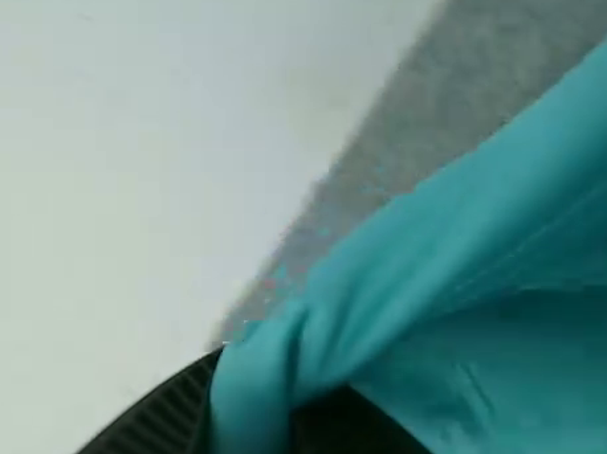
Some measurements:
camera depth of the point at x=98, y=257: 32.7 centimeters.
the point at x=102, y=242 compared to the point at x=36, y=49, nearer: The point at x=36, y=49.
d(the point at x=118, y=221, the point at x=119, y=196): 1.5 centimeters.
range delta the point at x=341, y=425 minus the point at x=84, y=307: -23.1 centimeters.
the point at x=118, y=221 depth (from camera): 32.3 centimeters.
